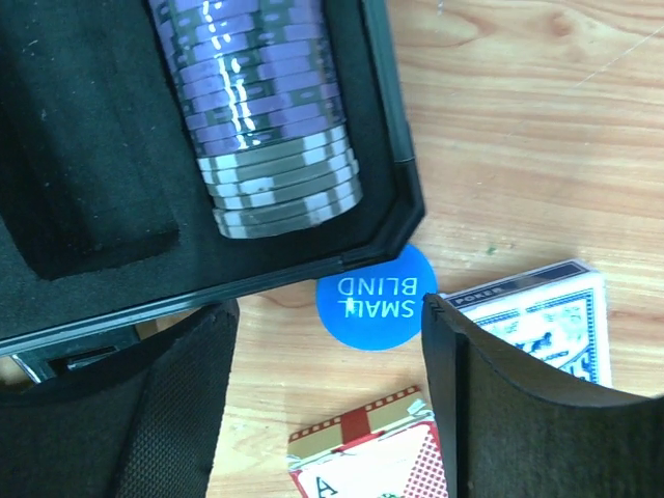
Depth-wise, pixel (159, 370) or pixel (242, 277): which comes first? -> pixel (159, 370)
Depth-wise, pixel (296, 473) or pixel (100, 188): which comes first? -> pixel (100, 188)
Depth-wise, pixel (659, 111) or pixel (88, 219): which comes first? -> pixel (88, 219)
